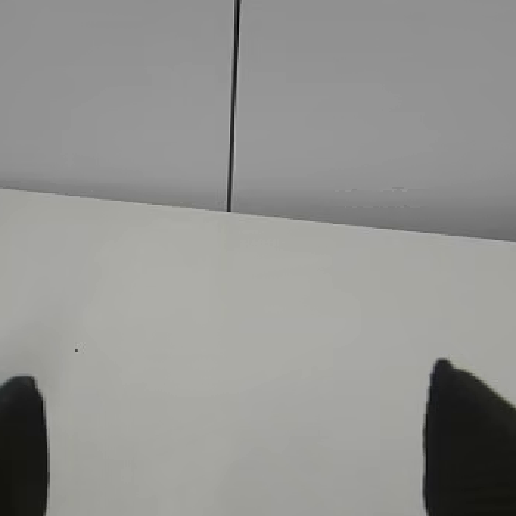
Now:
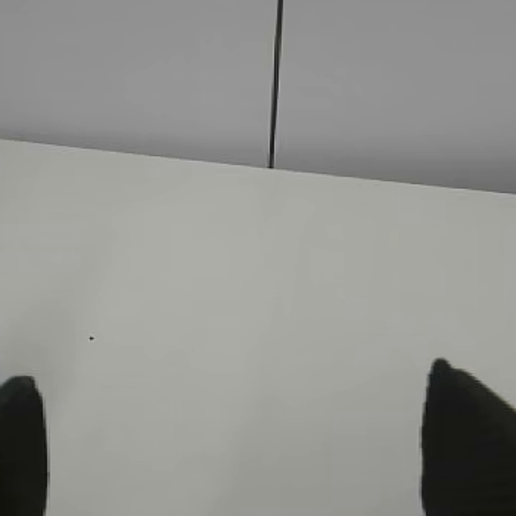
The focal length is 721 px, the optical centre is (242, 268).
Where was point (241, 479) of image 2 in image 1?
[203, 458]
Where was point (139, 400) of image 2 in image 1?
[119, 398]
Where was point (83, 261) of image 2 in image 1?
[69, 288]
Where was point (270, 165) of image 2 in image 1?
[228, 209]
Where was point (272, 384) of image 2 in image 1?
[229, 385]
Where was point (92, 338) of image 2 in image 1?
[77, 351]
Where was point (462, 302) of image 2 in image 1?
[388, 320]
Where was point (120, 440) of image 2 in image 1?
[103, 429]
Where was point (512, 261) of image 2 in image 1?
[431, 287]
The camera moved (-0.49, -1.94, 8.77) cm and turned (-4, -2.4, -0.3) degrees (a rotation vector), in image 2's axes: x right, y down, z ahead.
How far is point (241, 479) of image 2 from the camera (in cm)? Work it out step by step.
In image 1: (203, 458)
Lens distortion: small
Without the rotation = (203, 458) rotated by (4, 2.4, 0.3) degrees = (233, 405)
Disparity in y = 405 - 479 = -74 px
Pixels from centre = 405 - 268 = 137 px
Depth = (focal length × move down - pixels from centre × move ahead) / disparity = (721 × (-1.94) - 137 × 8.77) / (-74) = (-1398.74 - 1201.49) / (-74) = -2600.23 / (-74) = 35.1 cm
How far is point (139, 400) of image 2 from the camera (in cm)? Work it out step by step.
In image 1: (119, 398)
Lens distortion: small
Without the rotation = (119, 398) rotated by (4, 2.4, 0.3) degrees = (150, 345)
Disparity in y = 345 - 400 = -55 px
Pixels from centre = 345 - 268 = 77 px
Depth = (focal length × move down - pixels from centre × move ahead) / disparity = (721 × (-1.94) - 77 × 8.77) / (-55) = (-1398.74 - 675.29) / (-55) = -2074.03 / (-55) = 37.7 cm
